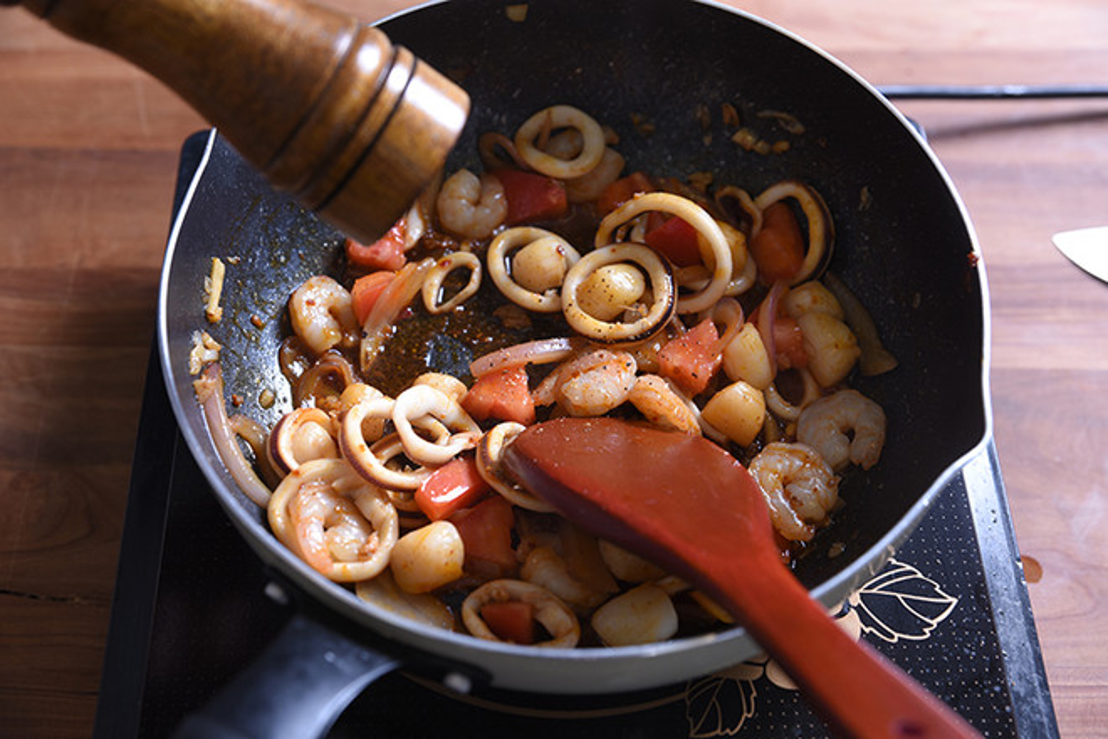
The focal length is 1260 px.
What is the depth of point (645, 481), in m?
0.376
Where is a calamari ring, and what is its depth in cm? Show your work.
Location: (702, 229)
Opposite edges: (628, 200), (729, 281)
Size in pixels = √((729 - 628)² + (281 - 200)²) = 129 px
Real size ≈ 4.6 cm
Depth = focal length × real size / size in pixels = 1260 × 4.6 / 129 = 44.9 cm
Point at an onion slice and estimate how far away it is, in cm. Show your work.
Location: (227, 435)
Opposite edges: (202, 370), (261, 506)
Size in pixels = √((261 - 202)² + (506 - 370)²) = 148 px
Real size ≈ 4.8 cm
Depth = focal length × real size / size in pixels = 1260 × 4.8 / 148 = 40.9 cm
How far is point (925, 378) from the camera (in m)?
0.429
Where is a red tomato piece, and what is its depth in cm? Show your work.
Location: (487, 536)
Opposite edges: (484, 499), (492, 576)
Size in pixels = √((492 - 484)² + (576 - 499)²) = 77 px
Real size ≈ 2.5 cm
Depth = focal length × real size / size in pixels = 1260 × 2.5 / 77 = 40.9 cm
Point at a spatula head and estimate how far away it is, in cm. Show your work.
Location: (648, 492)
Opposite edges: (514, 442), (776, 550)
Size in pixels = √((776 - 514)² + (550 - 442)²) = 283 px
Real size ≈ 8.4 cm
Depth = focal length × real size / size in pixels = 1260 × 8.4 / 283 = 37.4 cm
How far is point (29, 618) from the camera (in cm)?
42.1
